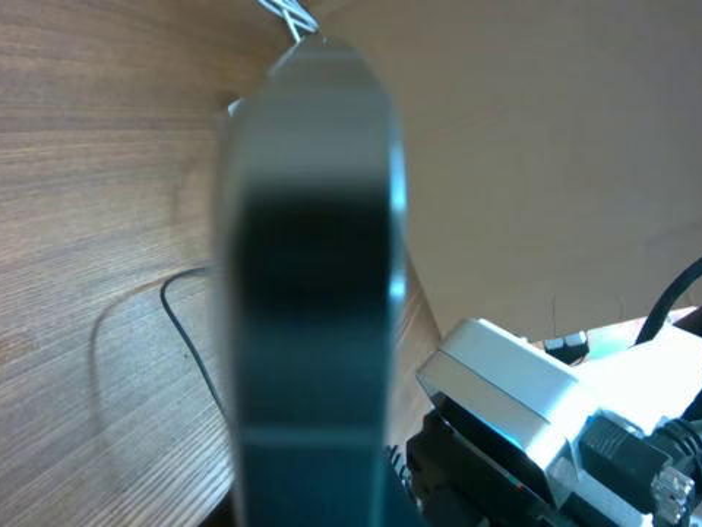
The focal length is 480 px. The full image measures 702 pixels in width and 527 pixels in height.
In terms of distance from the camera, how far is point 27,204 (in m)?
0.338

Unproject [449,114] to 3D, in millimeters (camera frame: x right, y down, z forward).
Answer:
(179, -271, 876)

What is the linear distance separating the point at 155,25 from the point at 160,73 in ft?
0.215

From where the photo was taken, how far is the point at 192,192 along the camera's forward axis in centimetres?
49.5

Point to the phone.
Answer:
(307,293)

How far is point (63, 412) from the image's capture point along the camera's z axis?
0.317 meters

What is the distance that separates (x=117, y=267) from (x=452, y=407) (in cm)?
34.3

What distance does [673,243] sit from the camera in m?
0.818

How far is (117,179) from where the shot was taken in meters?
0.416

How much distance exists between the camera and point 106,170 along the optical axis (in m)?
0.407

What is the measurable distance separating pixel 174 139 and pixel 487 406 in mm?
466

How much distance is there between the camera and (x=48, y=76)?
0.384 metres

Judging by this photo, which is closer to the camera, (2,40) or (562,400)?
(562,400)

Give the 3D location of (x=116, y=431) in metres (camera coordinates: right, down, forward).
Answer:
(-0.178, 0.127, 0.346)

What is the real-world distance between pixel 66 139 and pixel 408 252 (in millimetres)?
702

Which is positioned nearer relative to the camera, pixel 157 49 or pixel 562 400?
pixel 562 400

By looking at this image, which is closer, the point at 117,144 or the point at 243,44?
the point at 117,144

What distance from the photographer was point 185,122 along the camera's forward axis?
1.697 ft
